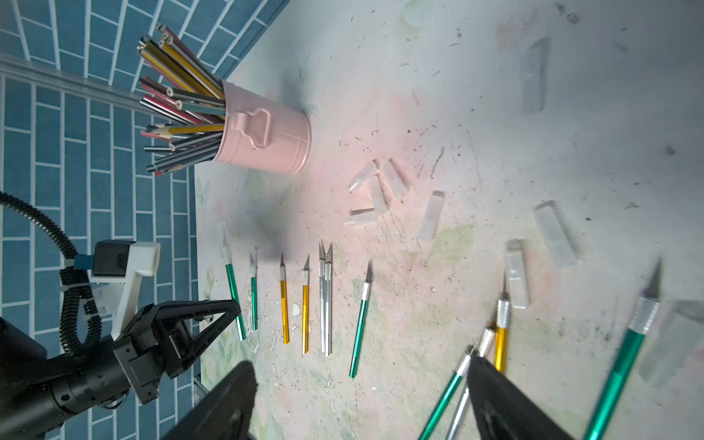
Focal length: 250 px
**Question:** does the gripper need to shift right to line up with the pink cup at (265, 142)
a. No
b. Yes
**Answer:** a.

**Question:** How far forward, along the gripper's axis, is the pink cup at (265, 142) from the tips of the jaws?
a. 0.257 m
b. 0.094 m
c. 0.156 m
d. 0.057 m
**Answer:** a.

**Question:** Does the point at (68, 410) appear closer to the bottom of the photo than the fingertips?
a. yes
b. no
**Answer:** a.

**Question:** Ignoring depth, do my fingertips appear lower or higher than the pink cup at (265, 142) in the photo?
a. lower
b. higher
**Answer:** a.

